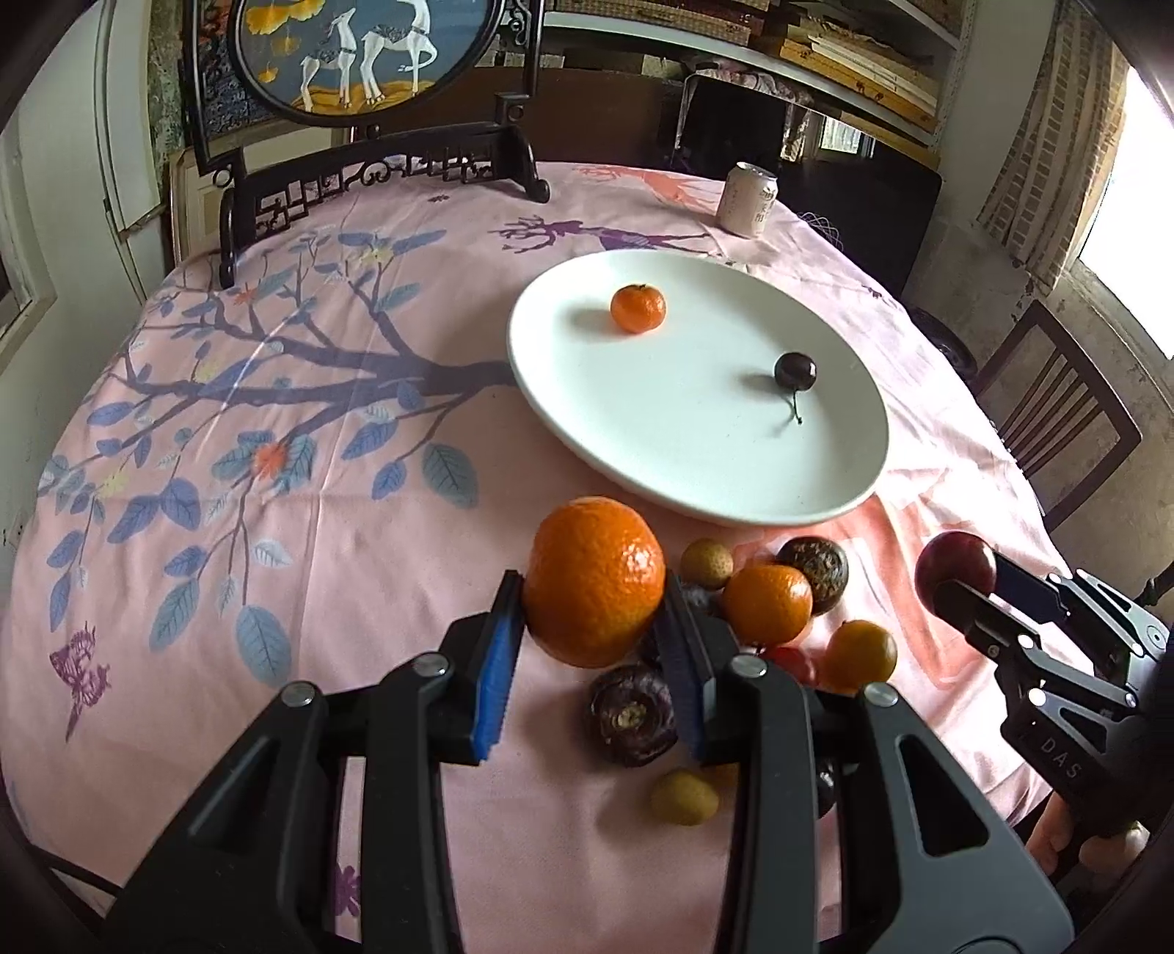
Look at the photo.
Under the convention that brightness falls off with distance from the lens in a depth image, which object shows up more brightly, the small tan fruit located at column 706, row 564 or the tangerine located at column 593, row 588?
The tangerine.

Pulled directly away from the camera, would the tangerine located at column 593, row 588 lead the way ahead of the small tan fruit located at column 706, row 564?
No.

